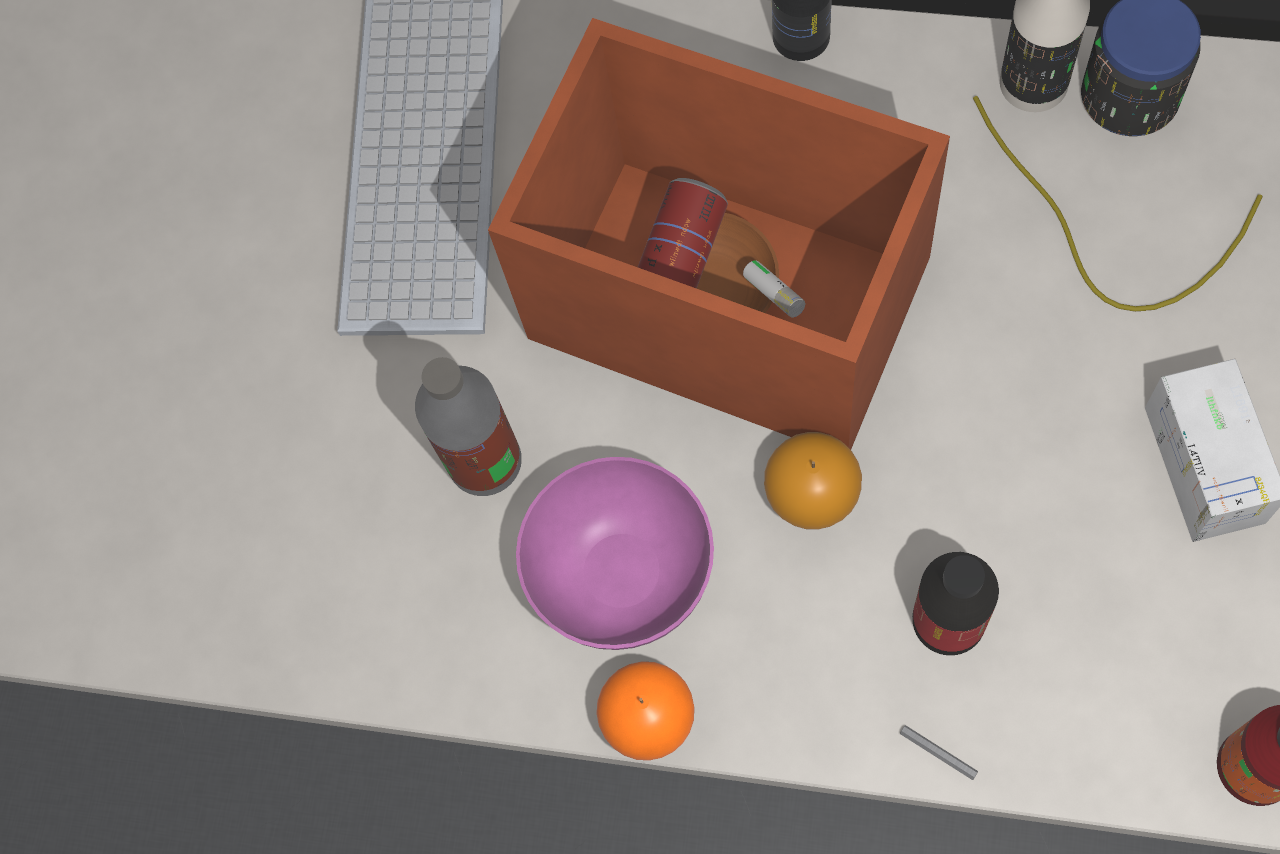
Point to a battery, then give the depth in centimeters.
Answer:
(774, 289), 152.3 centimeters

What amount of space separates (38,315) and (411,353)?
1.143ft

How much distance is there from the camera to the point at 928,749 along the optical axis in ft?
4.701

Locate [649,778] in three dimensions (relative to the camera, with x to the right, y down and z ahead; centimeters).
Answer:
(1.1, 40.0, 204.9)

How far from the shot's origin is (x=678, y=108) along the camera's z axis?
149.0 centimetres

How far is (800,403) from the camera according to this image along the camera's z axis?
144.9cm

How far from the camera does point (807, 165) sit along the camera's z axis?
148.8 cm

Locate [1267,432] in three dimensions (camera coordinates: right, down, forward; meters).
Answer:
(0.524, 0.005, 1.504)

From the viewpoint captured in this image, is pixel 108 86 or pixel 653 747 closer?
pixel 653 747

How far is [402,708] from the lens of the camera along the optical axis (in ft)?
4.872

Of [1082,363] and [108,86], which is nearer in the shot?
[1082,363]

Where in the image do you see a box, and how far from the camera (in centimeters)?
(1214,450), 142.5 centimeters

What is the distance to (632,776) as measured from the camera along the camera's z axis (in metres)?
2.052

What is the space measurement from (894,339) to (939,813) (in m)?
0.700

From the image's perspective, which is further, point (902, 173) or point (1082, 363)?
point (1082, 363)

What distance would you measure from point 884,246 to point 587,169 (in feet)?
0.878

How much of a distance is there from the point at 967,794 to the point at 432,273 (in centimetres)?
64.0

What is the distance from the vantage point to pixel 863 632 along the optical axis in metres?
1.475

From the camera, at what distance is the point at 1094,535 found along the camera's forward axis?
58.51 inches
